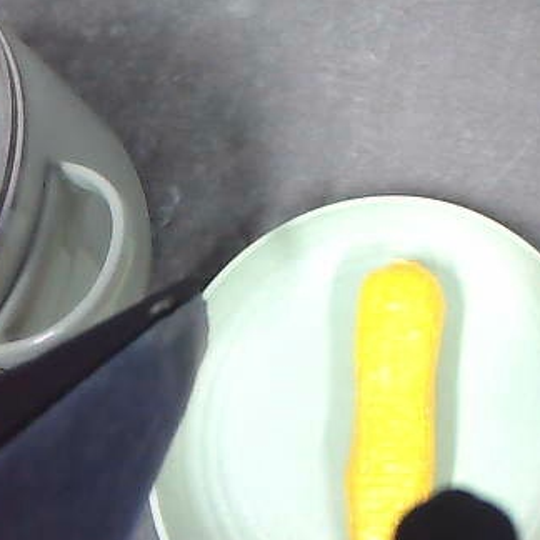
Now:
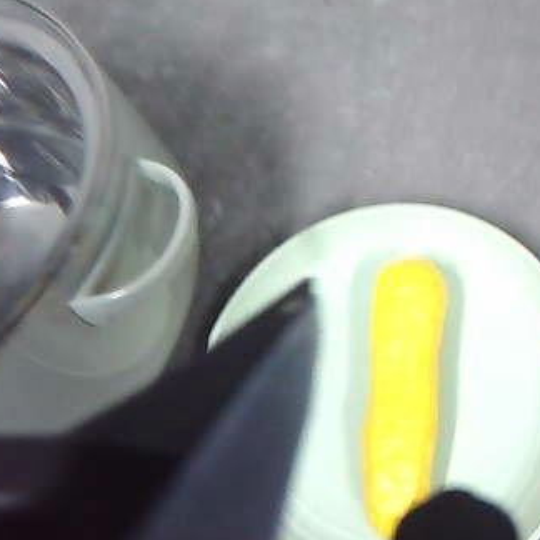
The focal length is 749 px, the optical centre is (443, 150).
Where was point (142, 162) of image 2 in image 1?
[61, 164]
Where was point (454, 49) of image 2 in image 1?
[449, 5]
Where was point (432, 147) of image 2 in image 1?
[425, 122]
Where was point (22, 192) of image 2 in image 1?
out of view
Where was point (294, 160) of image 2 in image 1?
[264, 138]
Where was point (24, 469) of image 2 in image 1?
on the gripper
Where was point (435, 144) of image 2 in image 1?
[429, 118]
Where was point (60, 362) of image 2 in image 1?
out of view
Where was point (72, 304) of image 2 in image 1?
out of view
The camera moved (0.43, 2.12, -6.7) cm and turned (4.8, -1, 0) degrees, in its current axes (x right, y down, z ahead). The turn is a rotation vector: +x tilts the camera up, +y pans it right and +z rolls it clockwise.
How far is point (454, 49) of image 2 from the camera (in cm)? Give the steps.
Same point in image 1: (449, 5)
Lens distortion: small
Corrected for the turn = (449, 5) rotated by (-4.8, 1, 0) degrees = (462, 69)
Disparity in y = 69 - 49 = 20 px
Pixels from centre = 69 - 150 = -81 px
Depth = (focal length · move down - pixels from centre · move ahead) / disparity = (749 · 2.12 - (-81) · (-6.7)) / 20 = (1587.88 - 542.7) / 20 = 1045.18 / 20 = 52.3 cm
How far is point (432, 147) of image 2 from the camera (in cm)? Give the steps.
Same point in image 1: (425, 122)
Lens distortion: small
Corrected for the turn = (425, 122) rotated by (-4.8, 1, 0) degrees = (438, 185)
Disparity in y = 185 - 147 = 38 px
Pixels from centre = 185 - 150 = 35 px
Depth = (focal length · move down - pixels from centre · move ahead) / disparity = (749 · 2.12 - 35 · (-6.7)) / 38 = (1587.88 - (-234.5)) / 38 = 1822.38 / 38 = 48.0 cm
